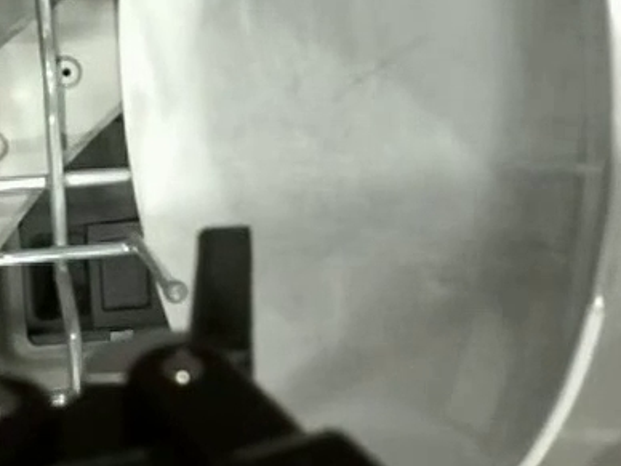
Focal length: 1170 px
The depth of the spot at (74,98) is 35.0 cm.
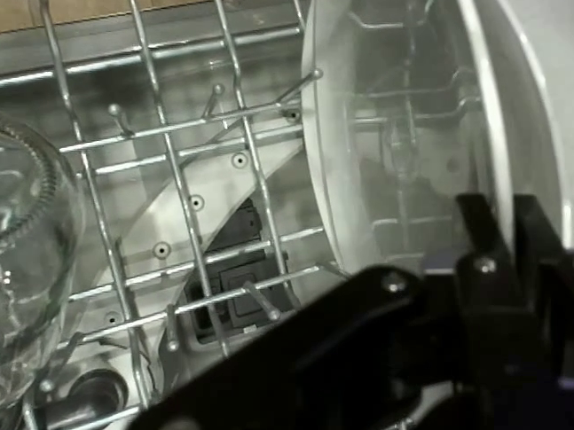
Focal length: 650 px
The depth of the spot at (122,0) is 90.8 cm.
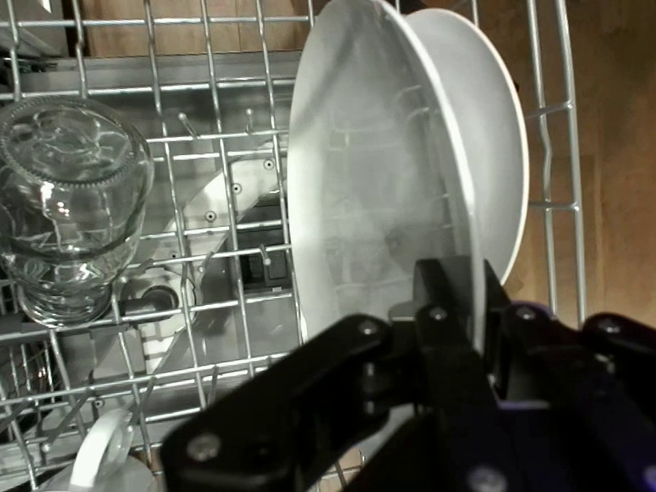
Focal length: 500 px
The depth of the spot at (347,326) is 12.0 cm.
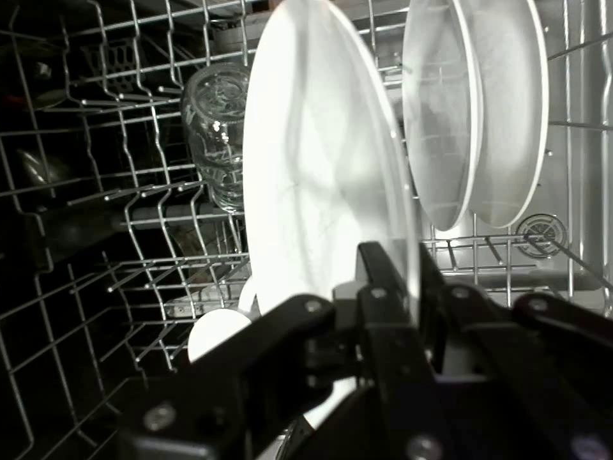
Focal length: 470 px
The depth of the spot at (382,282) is 13.5 cm.
